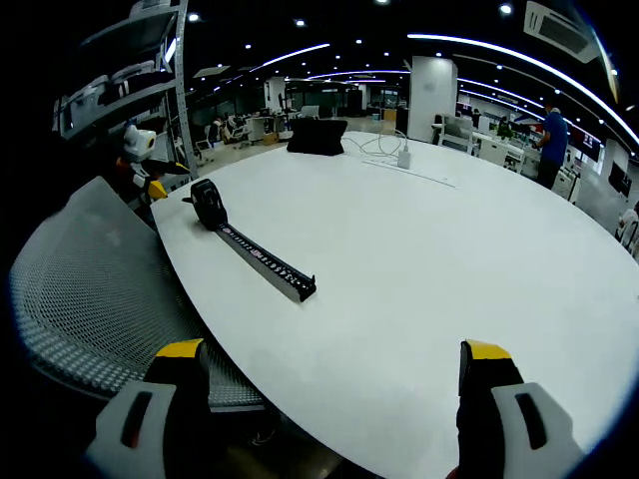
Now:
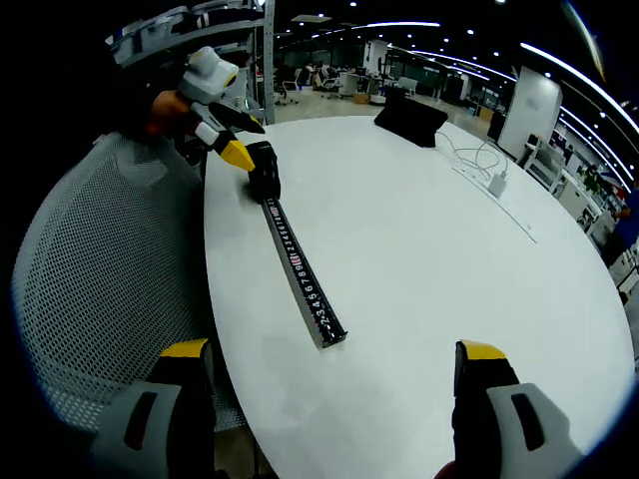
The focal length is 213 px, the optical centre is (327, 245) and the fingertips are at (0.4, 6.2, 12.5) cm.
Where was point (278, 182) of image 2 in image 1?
[223, 209]
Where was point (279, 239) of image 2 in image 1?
[238, 246]
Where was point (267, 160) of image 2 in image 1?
[210, 191]
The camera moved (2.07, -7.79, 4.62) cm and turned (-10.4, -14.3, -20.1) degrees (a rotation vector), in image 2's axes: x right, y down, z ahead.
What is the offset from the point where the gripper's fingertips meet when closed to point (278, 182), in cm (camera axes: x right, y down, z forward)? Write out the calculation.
Same point in image 1: (223, 209)
Lens distortion: too large to triangulate
Depth by eye ~ 31.4 cm
Right of the camera ~ -7.7 cm
Down from the camera ~ -9.8 cm
From the fingertips = (right, down, depth) - fingertips = (-7.7, -9.8, 31.4) - (0.4, 6.2, 12.5) = (-8.1, -16.0, 18.9) cm
If I closed now, would that point be between the fingertips? no
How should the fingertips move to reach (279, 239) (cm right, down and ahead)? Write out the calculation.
Same point in image 1: (238, 246)
Lens distortion: small
Without the rotation = (238, 246) rotated by (10.4, 14.3, 20.1) degrees = (305, 188)
Disparity in y = 188 - 239 = -51 px
Pixels from centre = 188 - 245 = -57 px
Depth = (focal length * move down - pixels from centre * move ahead) / disparity = (213 * (-7.79) - (-57) * 4.62) / (-51) = (-1659.27 - (-263.34)) / (-51) = -1395.93 / (-51) = 27.4 cm
Right of the camera ~ -6.4 cm
Down from the camera ~ -0.8 cm
From the fingertips = (right, down, depth) - fingertips = (-6.4, -0.8, 27.4) - (0.4, 6.2, 12.5) = (-6.8, -7.0, 14.9) cm
If I closed now, would that point be between the fingertips? no
